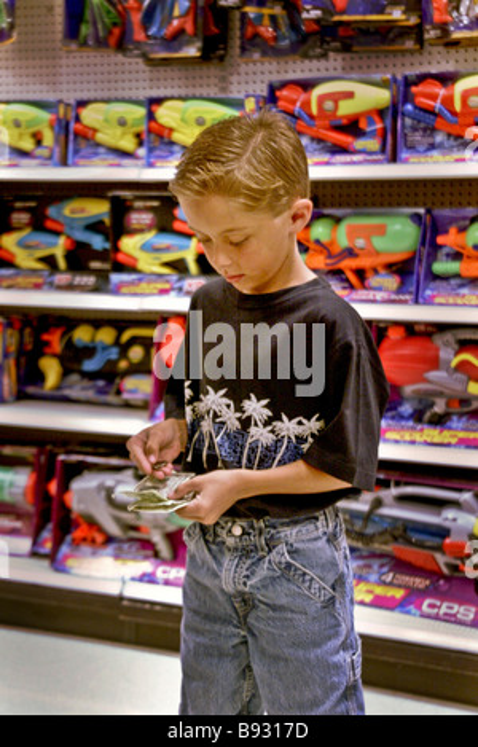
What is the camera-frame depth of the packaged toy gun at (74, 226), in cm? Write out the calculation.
Edges: (44, 224), (110, 224)
Real size across the line of sight ≈ 22.0 cm
Size in the image = 110 - 44 = 66 px
Focal length ≈ 820 px
Depth = focal length × real size / size in the image = 820 × 22.0 / 66 = 273.3 cm
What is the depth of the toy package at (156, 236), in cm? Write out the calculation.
Edges: (112, 270), (213, 270)
Real size across the line of sight ≈ 32.4 cm
Size in the image = 213 - 112 = 101 px
Depth = focal length × real size / size in the image = 820 × 32.4 / 101 = 263.0 cm
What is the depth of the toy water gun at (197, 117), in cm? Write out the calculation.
Edges: (151, 112), (239, 112)
Real size across the line of sight ≈ 26.9 cm
Size in the image = 239 - 151 = 88 px
Depth = focal length × real size / size in the image = 820 × 26.9 / 88 = 250.7 cm
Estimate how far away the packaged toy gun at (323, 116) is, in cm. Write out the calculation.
Edges: (271, 87), (390, 109)
Real size across the line of sight ≈ 35.0 cm
Size in the image = √((390 - 271)² + (109 - 87)²) = 121 px
Depth = focal length × real size / size in the image = 820 × 35.0 / 121 = 237.2 cm
